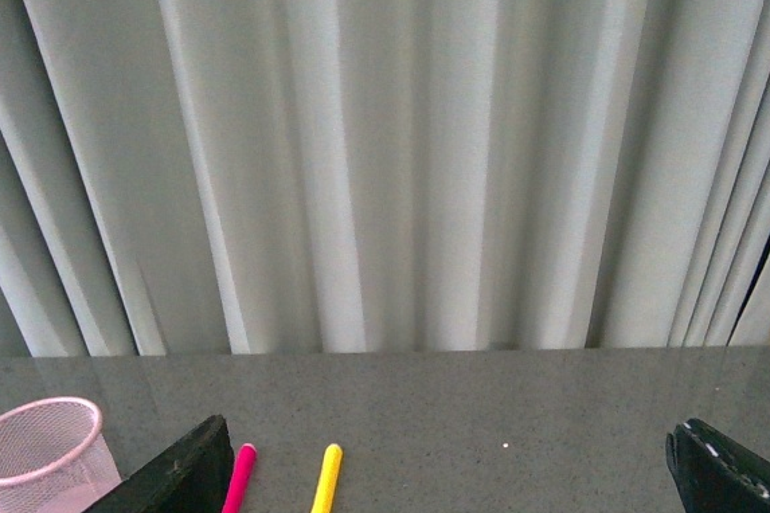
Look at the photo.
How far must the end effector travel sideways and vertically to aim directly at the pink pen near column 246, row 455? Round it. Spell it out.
left by fifteen centimetres and down by twenty-nine centimetres
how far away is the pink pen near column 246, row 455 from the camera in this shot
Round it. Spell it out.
fifty centimetres
